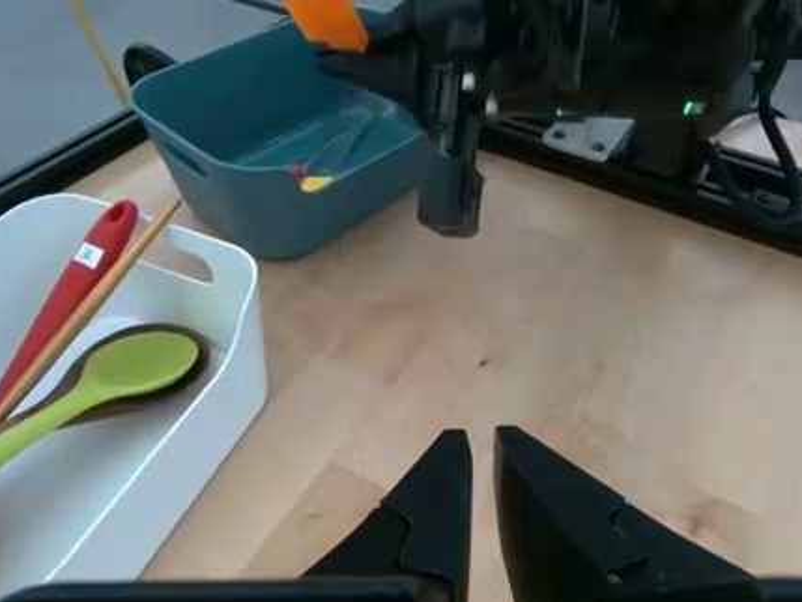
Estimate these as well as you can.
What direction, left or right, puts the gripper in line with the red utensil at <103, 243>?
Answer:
left
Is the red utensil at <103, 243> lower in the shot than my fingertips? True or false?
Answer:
false
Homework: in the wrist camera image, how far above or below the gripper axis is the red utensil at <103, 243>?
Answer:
0.5 cm up
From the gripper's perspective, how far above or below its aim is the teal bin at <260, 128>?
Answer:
5.3 cm up
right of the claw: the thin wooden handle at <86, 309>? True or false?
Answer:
false
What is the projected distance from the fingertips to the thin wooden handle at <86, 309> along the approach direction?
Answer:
about 15.7 cm
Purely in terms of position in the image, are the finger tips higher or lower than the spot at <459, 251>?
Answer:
lower
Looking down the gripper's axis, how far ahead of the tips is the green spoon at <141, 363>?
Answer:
about 17.9 cm
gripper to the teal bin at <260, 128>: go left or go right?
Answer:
left
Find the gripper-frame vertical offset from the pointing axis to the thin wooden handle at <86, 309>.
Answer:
2.1 cm down
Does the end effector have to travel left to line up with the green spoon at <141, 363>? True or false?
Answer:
true
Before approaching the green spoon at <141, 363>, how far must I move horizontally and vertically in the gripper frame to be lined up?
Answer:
14.7 cm left, 5.5 cm down
